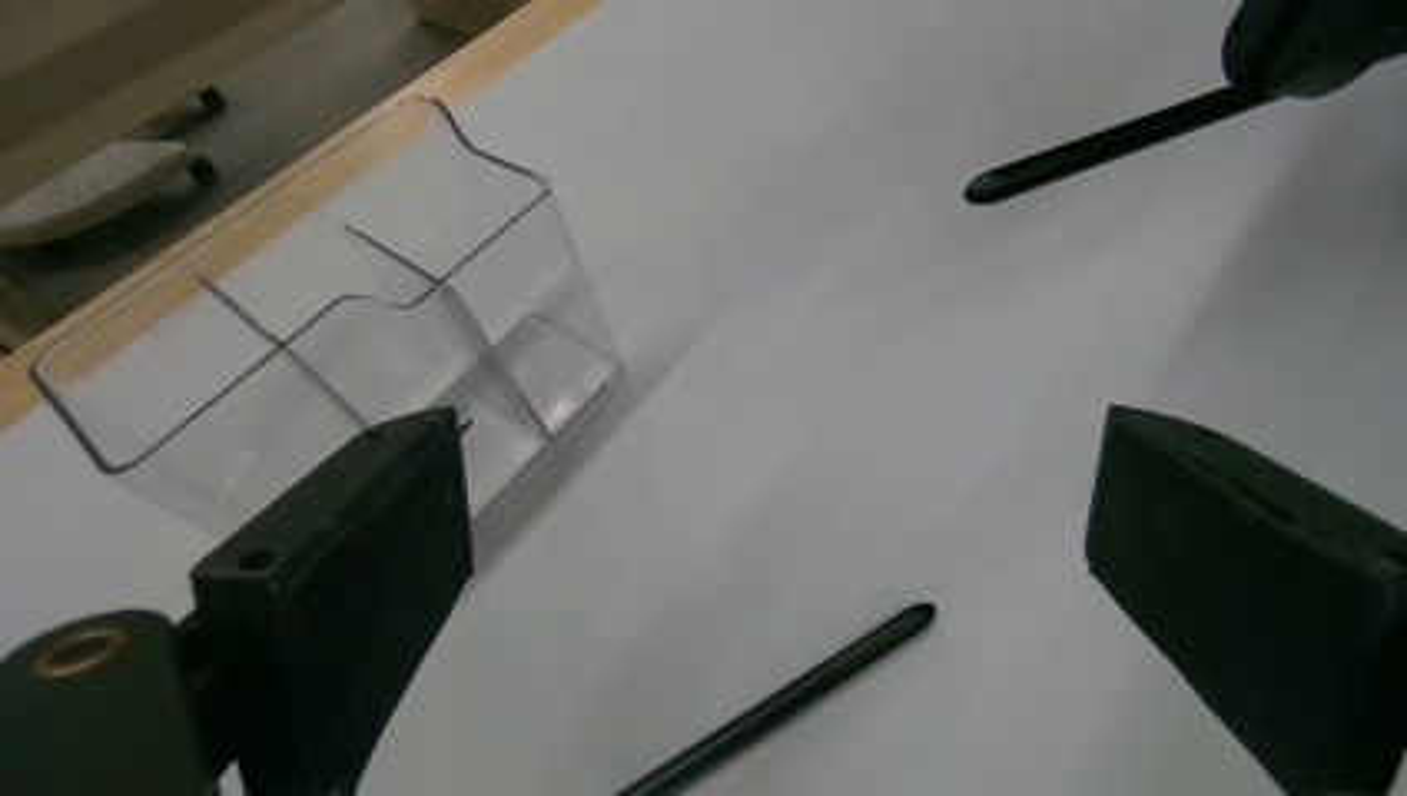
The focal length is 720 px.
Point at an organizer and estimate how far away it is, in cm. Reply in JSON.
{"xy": [462, 310], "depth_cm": 20.0}
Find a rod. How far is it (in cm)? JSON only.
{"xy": [764, 718], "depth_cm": 19.0}
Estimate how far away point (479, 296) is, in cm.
20.3
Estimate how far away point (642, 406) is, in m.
0.26
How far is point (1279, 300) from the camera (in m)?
0.24
